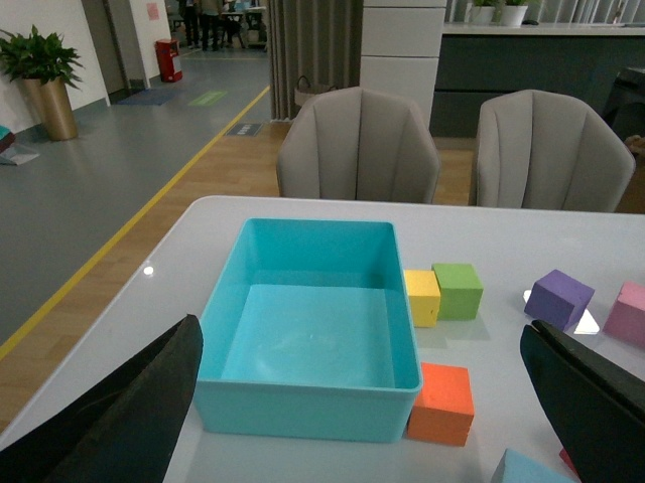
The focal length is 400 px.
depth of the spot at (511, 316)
604 mm from the camera.
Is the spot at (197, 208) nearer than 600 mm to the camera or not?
no
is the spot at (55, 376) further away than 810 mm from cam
no
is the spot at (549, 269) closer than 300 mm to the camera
no
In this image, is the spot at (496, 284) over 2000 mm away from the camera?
no
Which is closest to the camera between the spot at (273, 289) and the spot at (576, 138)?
The spot at (273, 289) sits closer.
